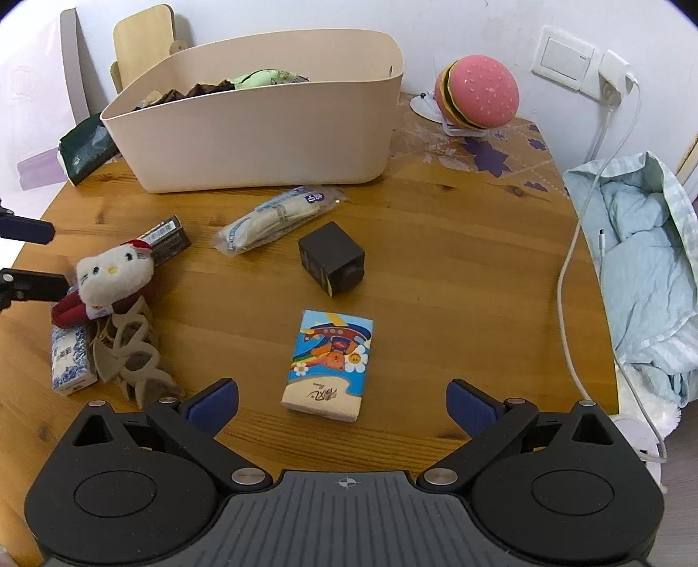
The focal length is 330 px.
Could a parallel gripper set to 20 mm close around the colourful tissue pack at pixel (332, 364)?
no
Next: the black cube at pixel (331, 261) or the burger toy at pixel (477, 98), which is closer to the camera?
the black cube
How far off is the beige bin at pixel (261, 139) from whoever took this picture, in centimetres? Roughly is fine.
approximately 24 cm
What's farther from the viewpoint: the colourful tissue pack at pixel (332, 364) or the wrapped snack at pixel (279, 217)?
the wrapped snack
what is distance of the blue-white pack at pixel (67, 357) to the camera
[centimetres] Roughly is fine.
approximately 19 cm
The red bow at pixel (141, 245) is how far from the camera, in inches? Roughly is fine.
approximately 8 in
